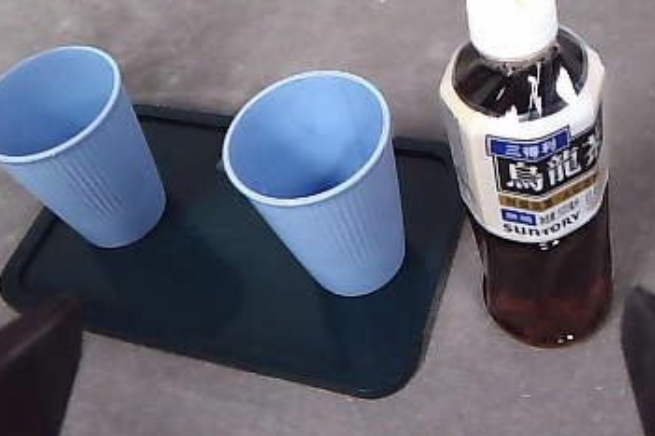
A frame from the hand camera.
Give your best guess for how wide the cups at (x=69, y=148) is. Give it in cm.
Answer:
The estimated width of the cups at (x=69, y=148) is 7.8 centimetres.
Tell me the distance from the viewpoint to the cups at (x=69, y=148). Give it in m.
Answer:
From the lens, the cups at (x=69, y=148) is about 0.436 metres away.
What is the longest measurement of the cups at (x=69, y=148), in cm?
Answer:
The overall length of the cups at (x=69, y=148) works out to 12.0 centimetres.
